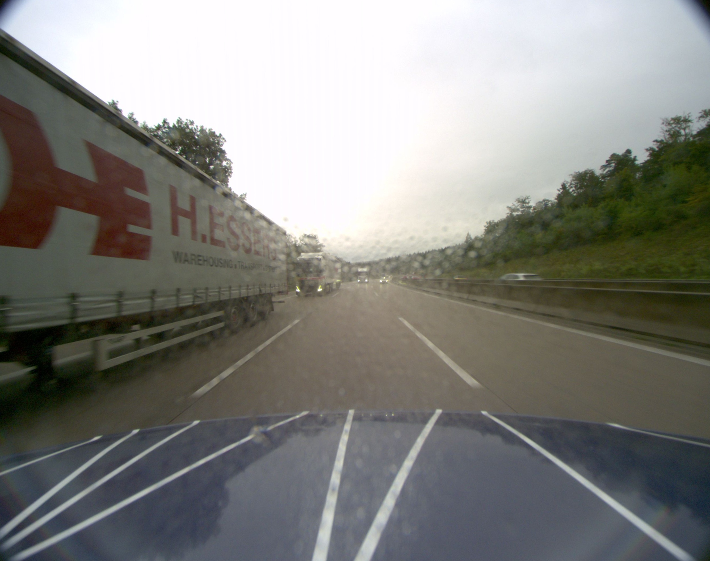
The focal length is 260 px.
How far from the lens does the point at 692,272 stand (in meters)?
23.4

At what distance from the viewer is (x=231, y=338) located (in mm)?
7087

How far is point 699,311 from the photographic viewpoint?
517 cm

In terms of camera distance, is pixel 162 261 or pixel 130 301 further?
pixel 162 261

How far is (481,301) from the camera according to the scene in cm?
1413

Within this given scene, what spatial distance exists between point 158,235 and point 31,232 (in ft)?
6.02

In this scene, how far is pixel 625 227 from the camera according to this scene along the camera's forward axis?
36099mm

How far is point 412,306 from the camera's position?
45.6 feet

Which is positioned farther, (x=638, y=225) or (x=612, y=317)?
(x=638, y=225)

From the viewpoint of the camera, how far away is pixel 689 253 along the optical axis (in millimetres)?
25423

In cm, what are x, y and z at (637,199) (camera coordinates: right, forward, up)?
(5748, 5345, 1656)

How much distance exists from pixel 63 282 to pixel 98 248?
1.97ft

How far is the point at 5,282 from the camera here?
2.42 meters

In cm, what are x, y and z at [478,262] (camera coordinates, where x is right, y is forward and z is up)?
(3697, 7838, 537)

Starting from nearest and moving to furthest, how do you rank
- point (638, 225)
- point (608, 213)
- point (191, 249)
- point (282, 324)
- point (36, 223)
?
point (36, 223) → point (191, 249) → point (282, 324) → point (638, 225) → point (608, 213)

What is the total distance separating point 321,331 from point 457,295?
12.4 m

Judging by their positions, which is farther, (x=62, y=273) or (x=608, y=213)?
(x=608, y=213)

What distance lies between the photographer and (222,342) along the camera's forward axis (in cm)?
705

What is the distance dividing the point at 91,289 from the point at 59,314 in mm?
467

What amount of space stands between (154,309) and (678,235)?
152 ft

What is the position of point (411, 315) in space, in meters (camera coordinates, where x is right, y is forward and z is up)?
(2.39, 11.00, -1.48)

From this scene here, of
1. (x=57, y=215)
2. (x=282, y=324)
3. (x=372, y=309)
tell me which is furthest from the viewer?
(x=372, y=309)

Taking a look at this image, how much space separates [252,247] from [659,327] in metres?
10.7
